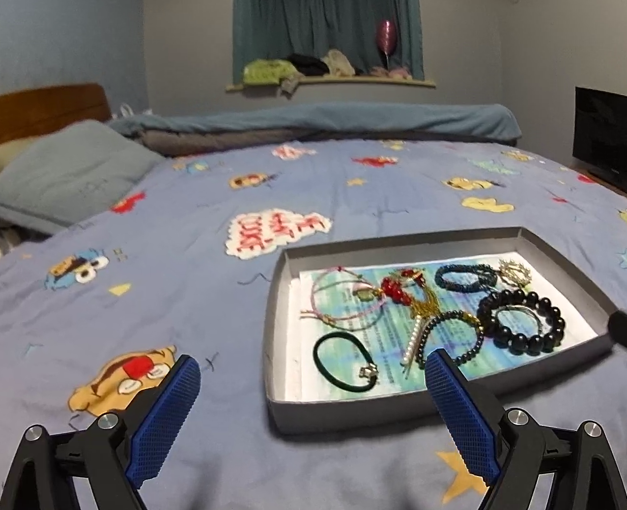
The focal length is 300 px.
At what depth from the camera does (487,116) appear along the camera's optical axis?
42.49 inches

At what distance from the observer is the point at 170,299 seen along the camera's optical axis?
298mm

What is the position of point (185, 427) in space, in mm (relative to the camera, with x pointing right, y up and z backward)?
(-83, -110, -160)

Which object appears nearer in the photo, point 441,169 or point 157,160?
point 441,169

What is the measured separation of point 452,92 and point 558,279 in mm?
2445

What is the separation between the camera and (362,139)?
1.142 meters

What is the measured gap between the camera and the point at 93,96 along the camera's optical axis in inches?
45.85

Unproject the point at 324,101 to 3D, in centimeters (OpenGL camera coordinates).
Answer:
(8.1, 118.6, -211.8)

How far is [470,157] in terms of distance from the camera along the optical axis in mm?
833

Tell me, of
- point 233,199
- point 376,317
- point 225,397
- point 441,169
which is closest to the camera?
point 225,397

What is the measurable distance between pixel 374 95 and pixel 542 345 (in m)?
2.350

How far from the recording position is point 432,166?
0.723 m

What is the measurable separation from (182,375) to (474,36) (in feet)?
9.520

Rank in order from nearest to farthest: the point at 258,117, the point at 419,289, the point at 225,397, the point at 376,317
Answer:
the point at 225,397, the point at 376,317, the point at 419,289, the point at 258,117

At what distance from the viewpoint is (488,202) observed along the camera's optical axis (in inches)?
18.74

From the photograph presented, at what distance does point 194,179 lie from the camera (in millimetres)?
743

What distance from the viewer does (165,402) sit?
3.03 inches

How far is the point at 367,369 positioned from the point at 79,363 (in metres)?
0.262

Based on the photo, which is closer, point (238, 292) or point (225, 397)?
point (225, 397)

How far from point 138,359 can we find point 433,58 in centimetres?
264.4

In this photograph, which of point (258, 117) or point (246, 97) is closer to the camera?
point (258, 117)

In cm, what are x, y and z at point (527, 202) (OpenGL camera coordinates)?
(41.2, 10.8, -47.5)

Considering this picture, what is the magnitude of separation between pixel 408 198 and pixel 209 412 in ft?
1.524
